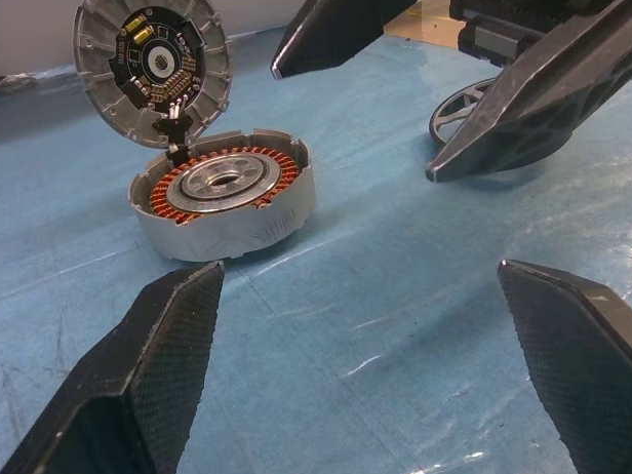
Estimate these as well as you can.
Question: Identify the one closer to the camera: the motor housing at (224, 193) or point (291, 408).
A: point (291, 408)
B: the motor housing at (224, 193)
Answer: A

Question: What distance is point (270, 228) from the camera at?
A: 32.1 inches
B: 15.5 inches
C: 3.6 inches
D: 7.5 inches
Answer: D

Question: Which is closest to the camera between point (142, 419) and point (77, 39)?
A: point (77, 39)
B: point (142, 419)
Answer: B

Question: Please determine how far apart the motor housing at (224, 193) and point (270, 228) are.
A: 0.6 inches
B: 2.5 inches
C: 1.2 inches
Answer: C

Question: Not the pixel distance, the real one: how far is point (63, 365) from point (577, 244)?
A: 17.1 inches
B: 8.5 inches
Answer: B

